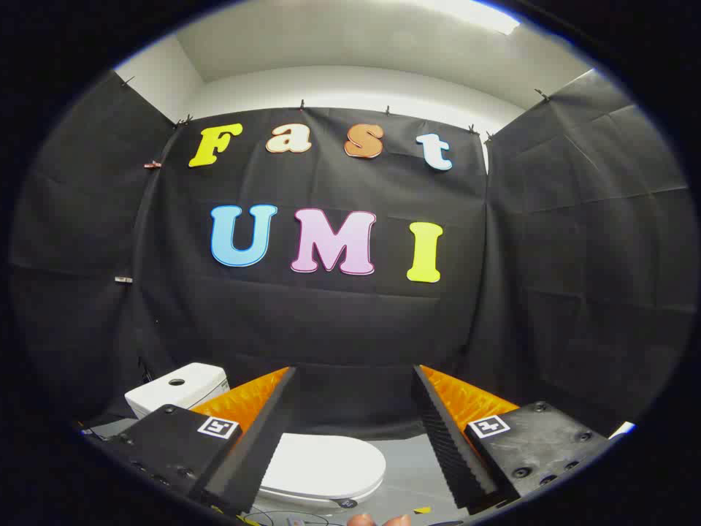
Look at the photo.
Camera-to-pixel 394,212 range?
Options: 30 centimeters | 199 centimeters | 57 centimeters | 106 centimeters
Answer: 106 centimeters
Measure the straight-line distance from pixel 173,358 to pixel 385,292.
Options: 116 centimeters | 67 centimeters | 199 centimeters
Answer: 116 centimeters
What's the as-the-crow-flies distance from pixel 394,212 to pixel 508,286?
Options: 65 centimeters | 103 centimeters
Answer: 65 centimeters
Let me know the depth of pixel 182,228.
Options: 95 centimeters | 58 centimeters
Answer: 95 centimeters
So how far is pixel 429,356 from pixel 182,228?
Options: 139 centimeters | 76 centimeters
Answer: 139 centimeters
Guess how far pixel 173,358 is from the lens.
Options: 124 centimeters | 89 centimeters
Answer: 89 centimeters
